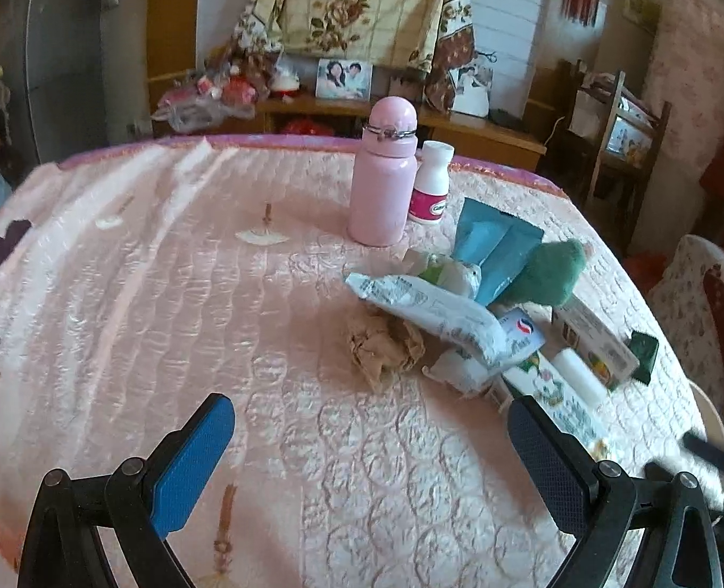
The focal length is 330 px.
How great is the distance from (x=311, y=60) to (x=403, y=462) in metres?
1.621

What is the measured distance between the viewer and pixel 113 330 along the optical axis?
0.808 feet

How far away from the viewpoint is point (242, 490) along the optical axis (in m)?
0.171

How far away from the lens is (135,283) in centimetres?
29.5

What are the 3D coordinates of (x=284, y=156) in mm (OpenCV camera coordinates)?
(-149, -265, 580)

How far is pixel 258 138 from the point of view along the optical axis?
2.183 feet

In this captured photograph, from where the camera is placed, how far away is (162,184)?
46.4 centimetres

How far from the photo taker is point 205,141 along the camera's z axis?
58.8 cm

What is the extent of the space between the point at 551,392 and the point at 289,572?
21.4cm

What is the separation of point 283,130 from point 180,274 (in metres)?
1.241

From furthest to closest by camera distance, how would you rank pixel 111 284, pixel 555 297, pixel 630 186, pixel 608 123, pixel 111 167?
1. pixel 630 186
2. pixel 608 123
3. pixel 111 167
4. pixel 111 284
5. pixel 555 297

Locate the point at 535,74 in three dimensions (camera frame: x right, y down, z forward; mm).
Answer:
(884, -1159, 1242)

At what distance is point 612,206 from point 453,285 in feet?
4.706

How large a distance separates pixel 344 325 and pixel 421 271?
8.1 cm

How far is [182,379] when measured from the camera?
22.5 centimetres

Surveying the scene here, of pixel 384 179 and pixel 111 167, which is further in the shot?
pixel 111 167

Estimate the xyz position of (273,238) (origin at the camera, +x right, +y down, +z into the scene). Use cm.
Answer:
(-10.4, -6.6, 37.2)

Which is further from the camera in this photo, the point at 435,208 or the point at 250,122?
the point at 250,122

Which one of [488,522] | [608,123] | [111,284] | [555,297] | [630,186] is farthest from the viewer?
[630,186]

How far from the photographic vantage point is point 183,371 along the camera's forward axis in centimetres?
23.0

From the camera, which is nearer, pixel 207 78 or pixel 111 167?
pixel 111 167

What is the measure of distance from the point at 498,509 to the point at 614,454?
0.430 feet

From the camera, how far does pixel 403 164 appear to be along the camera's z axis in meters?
0.315
